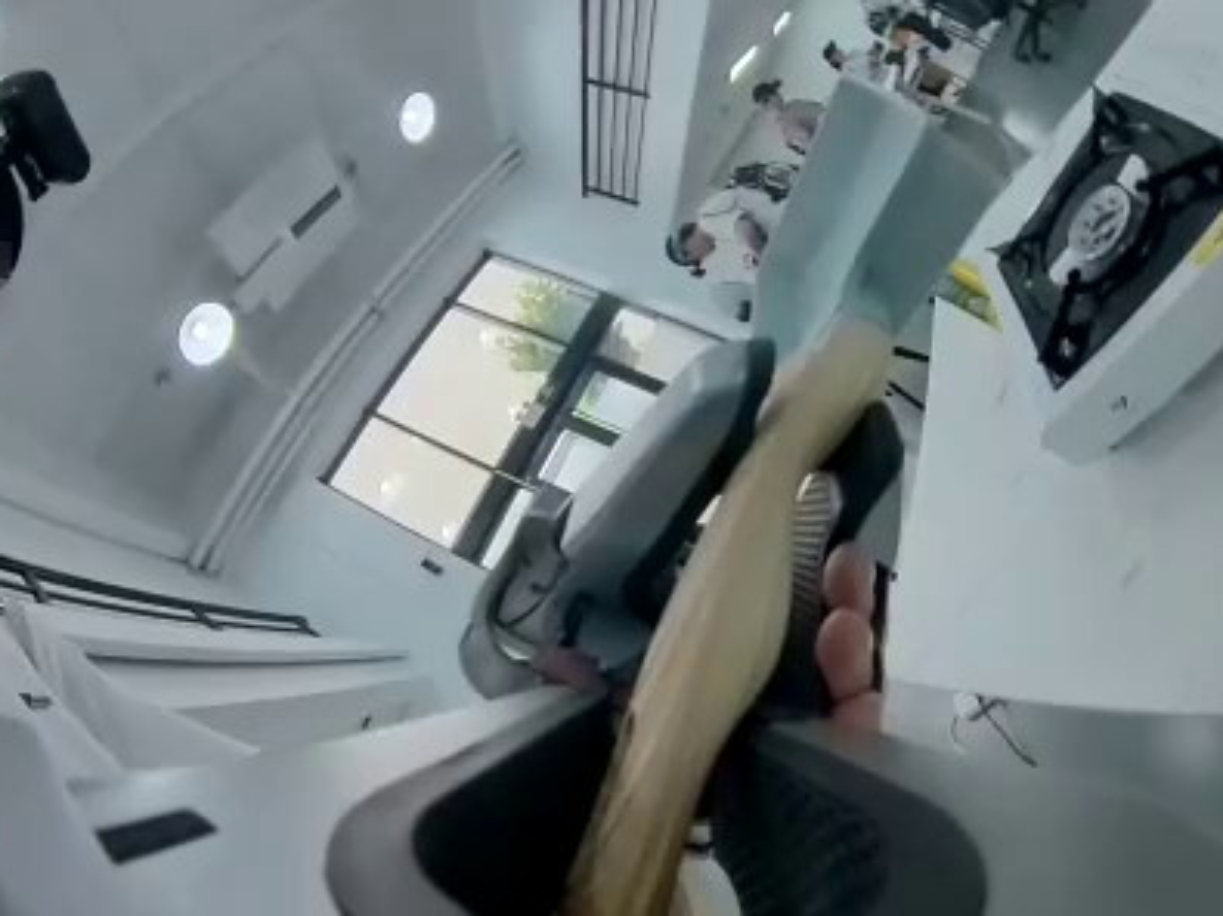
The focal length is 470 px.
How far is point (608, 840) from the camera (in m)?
0.074
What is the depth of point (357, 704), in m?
2.623
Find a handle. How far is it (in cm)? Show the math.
Position in the image: (722, 632)
Endpoints: (661, 623), (772, 663)
Span in the image = √((772 - 661)² + (663 - 623)²) = 118 px
Actual span ≈ 2.4 cm
Depth = focal length × actual span / span in the image = 470 × 2.4 / 118 = 9.6 cm
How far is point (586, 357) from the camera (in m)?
5.099
